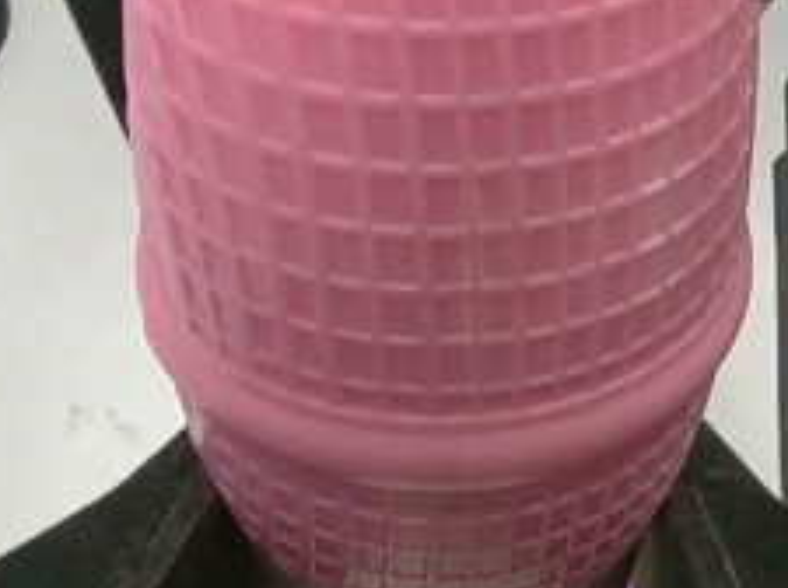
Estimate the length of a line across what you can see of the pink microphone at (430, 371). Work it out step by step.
Physical span ≈ 3.8 cm
Edges: (169, 371), (716, 371)
Span in the image = 716 - 169 = 547 px
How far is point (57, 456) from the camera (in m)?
0.50
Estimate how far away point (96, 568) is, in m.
0.09
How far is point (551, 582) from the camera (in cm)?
10.8
